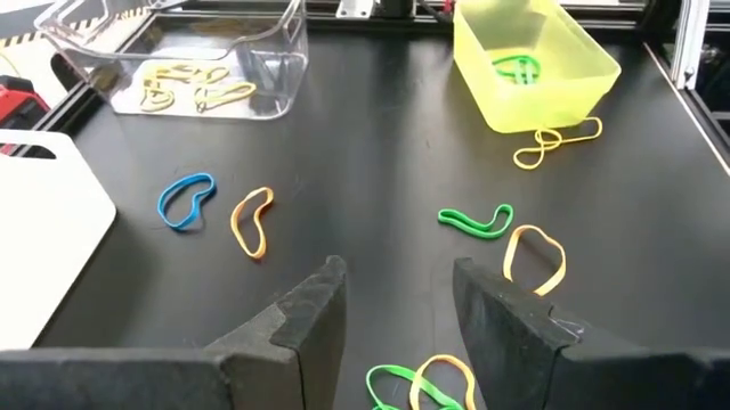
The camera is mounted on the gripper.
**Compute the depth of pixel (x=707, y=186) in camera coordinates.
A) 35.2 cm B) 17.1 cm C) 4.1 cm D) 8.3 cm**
A

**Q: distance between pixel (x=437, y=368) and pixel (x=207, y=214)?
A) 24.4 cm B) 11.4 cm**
A

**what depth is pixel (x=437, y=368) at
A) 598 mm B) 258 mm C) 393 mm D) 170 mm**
B

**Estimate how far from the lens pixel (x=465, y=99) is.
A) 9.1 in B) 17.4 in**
B

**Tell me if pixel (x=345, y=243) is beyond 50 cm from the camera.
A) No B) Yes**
A

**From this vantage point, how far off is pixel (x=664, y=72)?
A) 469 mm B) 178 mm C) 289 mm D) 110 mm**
A

